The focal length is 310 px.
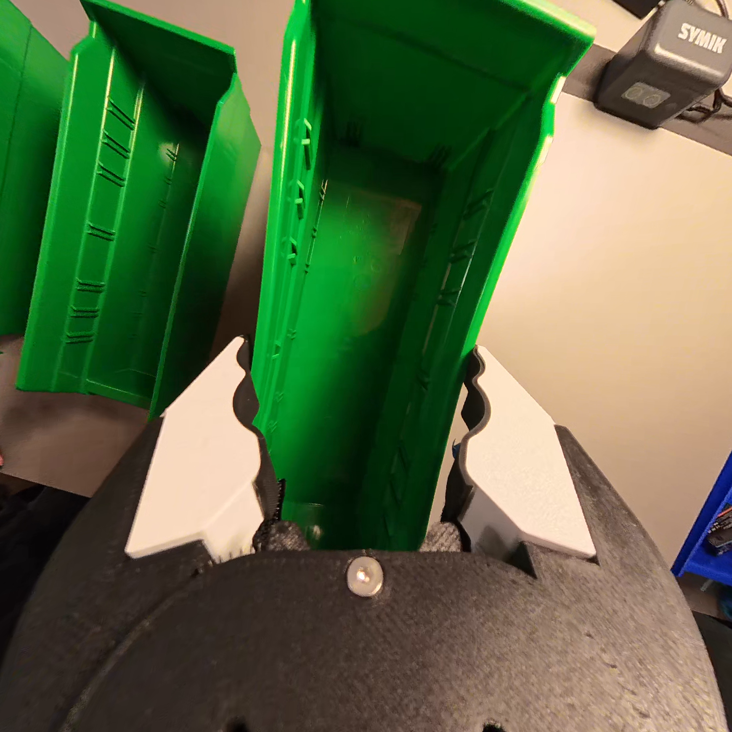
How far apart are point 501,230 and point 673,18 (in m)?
0.31

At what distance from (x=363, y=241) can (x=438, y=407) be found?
12.6 cm

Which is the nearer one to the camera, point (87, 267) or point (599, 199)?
point (87, 267)

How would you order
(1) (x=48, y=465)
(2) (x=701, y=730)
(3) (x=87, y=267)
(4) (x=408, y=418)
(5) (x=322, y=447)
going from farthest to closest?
(1) (x=48, y=465)
(3) (x=87, y=267)
(5) (x=322, y=447)
(4) (x=408, y=418)
(2) (x=701, y=730)

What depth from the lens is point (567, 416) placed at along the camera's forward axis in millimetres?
352

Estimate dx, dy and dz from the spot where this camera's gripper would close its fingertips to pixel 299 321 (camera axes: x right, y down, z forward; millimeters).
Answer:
(-44, -16, 57)

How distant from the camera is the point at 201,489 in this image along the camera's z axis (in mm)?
67

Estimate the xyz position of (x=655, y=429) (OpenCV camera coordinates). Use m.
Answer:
(0.335, 0.073, 0.355)

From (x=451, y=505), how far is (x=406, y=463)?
0.308ft

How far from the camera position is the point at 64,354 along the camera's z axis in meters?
0.26

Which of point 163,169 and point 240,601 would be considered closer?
point 240,601

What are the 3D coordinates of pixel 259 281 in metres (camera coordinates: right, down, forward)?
(-0.114, -0.090, 0.327)

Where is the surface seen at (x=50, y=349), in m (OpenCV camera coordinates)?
(-0.256, -0.013, 0.249)

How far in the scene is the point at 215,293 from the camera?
301mm

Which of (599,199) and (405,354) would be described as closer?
(405,354)

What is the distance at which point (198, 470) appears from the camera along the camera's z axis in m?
0.07

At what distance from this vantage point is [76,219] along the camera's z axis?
236 mm

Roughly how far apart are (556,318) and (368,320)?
9.44 inches

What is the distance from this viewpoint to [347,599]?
4.8 cm

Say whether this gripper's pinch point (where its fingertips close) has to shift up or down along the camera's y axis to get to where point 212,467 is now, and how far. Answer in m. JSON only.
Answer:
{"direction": "down", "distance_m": 0.039}

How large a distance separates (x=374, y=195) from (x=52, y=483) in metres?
0.47

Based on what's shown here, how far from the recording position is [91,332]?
278 millimetres

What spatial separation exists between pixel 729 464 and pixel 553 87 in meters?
0.49

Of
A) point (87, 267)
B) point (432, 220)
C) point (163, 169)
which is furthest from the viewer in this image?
point (163, 169)

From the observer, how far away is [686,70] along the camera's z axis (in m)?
0.25

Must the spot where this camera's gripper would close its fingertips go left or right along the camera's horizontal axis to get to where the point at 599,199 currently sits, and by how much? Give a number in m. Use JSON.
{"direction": "right", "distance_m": 0.243}

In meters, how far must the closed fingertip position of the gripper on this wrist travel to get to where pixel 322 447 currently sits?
0.12
